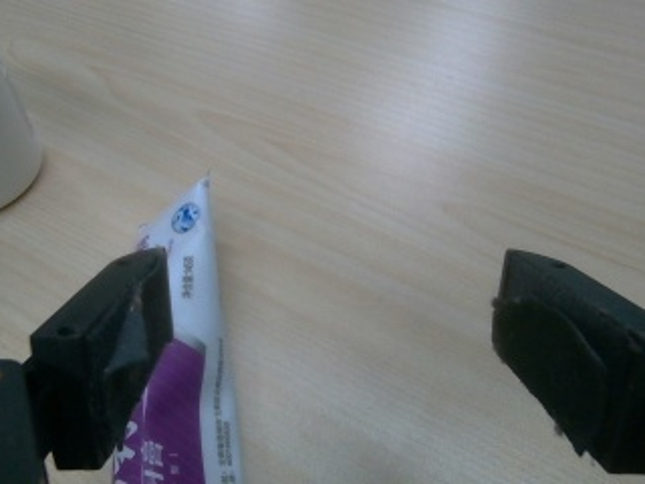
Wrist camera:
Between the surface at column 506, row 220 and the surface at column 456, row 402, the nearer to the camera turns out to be the surface at column 456, row 402.
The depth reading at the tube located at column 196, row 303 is 6 inches.
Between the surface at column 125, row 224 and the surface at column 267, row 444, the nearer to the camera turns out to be the surface at column 267, row 444.
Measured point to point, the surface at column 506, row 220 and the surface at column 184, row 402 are 7 inches apart.
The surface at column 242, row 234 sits 8 inches from the camera.
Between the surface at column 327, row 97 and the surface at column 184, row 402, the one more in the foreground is the surface at column 184, row 402.
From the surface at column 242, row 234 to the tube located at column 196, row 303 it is 2 inches.
